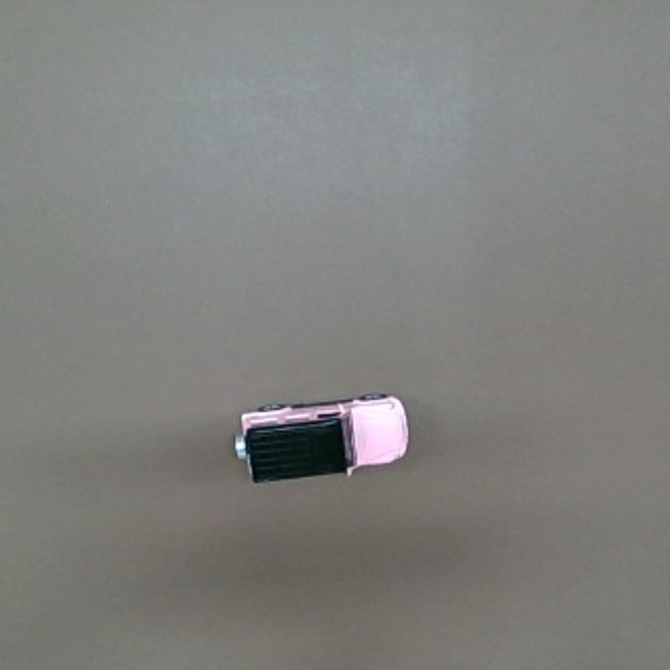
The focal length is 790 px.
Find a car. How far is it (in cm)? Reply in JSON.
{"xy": [287, 441], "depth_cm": 58.1}
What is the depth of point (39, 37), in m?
0.554
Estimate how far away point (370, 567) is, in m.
0.657
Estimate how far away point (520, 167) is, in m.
0.593
